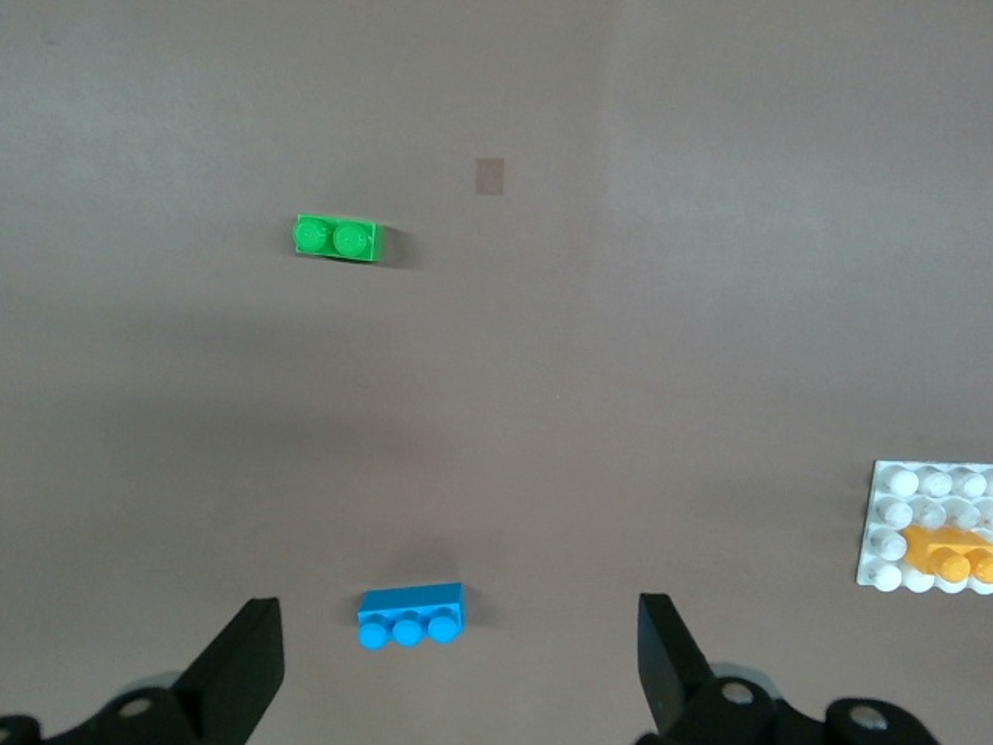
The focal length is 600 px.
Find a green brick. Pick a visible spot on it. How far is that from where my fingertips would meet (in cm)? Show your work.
Where the fingertips would meet: pixel (463, 606), depth: about 16.4 cm
Green brick: pixel (329, 236), depth: about 48.8 cm
Ahead = object depth - fingertip depth = 48.8 - 16.4 = 32.4 cm
Right of the fingertips: about -12.9 cm
Down from the fingertips: about -17.8 cm
Distance = sqrt(ahead^2 + right^2 + down^2) = sqrt(32.4^2 + (-12.9)^2 + (-17.8)^2) = 39.2 cm
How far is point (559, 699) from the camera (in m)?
0.614
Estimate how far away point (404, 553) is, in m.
0.581
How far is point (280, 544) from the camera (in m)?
0.578
